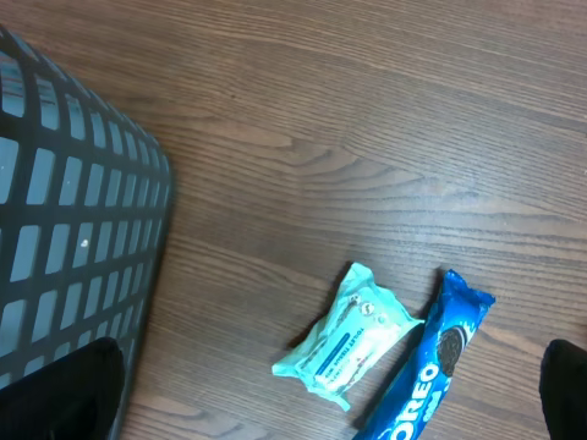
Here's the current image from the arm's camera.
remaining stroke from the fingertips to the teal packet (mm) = 210
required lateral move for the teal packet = right
